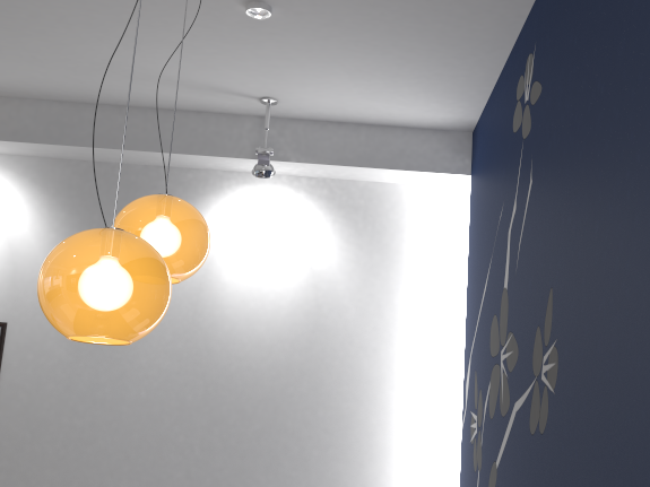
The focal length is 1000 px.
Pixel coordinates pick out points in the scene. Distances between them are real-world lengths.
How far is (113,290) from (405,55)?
3308mm

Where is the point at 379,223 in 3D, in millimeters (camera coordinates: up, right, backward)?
(139, 371, -6821)

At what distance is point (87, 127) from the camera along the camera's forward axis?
261 inches

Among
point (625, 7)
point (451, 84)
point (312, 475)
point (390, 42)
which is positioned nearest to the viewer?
point (625, 7)

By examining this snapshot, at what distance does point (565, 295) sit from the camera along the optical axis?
3.79 metres

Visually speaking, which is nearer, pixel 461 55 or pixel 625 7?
pixel 625 7

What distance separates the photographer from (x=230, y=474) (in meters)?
6.43

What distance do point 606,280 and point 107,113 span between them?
4242 mm

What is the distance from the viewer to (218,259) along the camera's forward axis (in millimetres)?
6747

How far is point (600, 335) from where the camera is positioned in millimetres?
3273

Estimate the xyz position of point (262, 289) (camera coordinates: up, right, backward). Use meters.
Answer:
(-0.31, -0.41, -6.70)

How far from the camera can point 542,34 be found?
15.0ft

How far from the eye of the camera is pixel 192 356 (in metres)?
6.60

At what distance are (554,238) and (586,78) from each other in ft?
2.26

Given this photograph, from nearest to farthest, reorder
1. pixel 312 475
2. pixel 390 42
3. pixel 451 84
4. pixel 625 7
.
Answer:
pixel 625 7 → pixel 390 42 → pixel 451 84 → pixel 312 475

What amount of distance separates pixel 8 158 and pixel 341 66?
2.55m

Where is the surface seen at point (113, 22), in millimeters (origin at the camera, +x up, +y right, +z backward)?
(1184, -1128, -5403)

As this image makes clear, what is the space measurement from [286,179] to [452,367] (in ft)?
5.59

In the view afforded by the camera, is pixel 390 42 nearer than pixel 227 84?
Yes

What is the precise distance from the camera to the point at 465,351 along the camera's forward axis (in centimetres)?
630

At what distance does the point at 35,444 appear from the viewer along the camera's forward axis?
254 inches

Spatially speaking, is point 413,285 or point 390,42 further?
point 413,285

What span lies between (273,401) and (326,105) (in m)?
1.94
